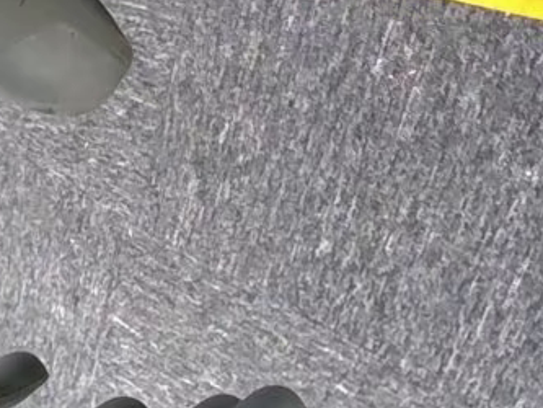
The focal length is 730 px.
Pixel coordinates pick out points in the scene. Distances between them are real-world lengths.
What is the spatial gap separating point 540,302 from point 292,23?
27.5 cm

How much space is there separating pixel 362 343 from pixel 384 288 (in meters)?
0.050

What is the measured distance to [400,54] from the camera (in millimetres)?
567

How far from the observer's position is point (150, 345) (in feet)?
2.333

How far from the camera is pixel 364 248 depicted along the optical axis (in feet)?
1.958

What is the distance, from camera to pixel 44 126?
755 mm

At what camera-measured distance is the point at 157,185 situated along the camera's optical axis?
690 mm

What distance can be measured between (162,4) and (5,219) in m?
0.313

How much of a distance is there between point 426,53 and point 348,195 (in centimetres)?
11.9

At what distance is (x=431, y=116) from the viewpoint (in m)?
0.560

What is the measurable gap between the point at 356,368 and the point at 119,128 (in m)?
0.312

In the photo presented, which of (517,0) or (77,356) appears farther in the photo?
(77,356)

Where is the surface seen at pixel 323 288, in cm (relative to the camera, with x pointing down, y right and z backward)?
(6.9, 4.0, -61.7)

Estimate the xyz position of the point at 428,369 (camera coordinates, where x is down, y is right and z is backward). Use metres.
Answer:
(0.125, 0.114, -0.582)

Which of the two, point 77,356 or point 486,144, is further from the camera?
point 77,356

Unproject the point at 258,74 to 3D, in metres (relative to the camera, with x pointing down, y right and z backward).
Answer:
(-0.108, -0.013, -0.626)

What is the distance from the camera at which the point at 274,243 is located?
0.635 m

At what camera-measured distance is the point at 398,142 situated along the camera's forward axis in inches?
22.61

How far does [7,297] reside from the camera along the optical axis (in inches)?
31.97

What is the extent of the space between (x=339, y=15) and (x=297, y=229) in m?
0.172
